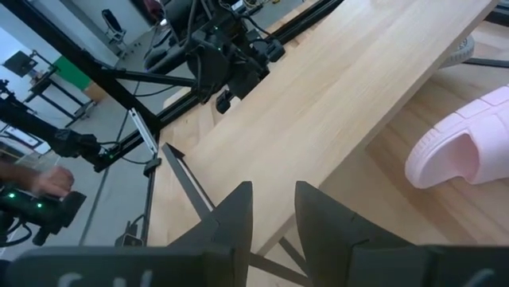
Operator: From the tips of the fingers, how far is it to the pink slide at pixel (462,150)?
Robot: The distance from the fingertips to the pink slide at pixel (462,150) is 0.233 m.
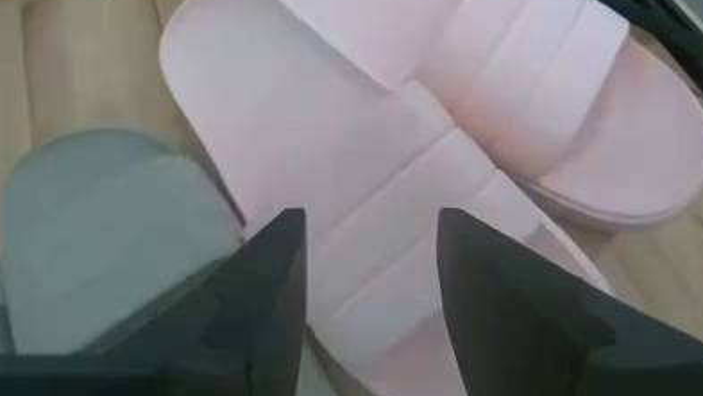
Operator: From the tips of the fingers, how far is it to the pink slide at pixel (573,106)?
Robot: The distance from the fingertips to the pink slide at pixel (573,106) is 0.159 m.
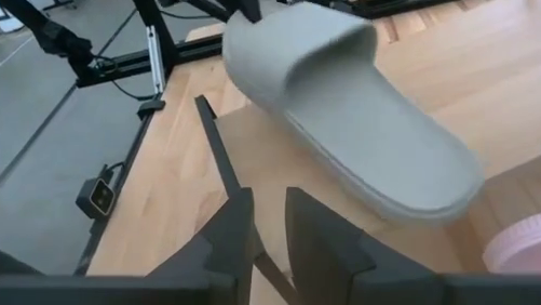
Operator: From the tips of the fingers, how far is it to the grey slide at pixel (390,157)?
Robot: The distance from the fingertips to the grey slide at pixel (390,157) is 0.162 m.
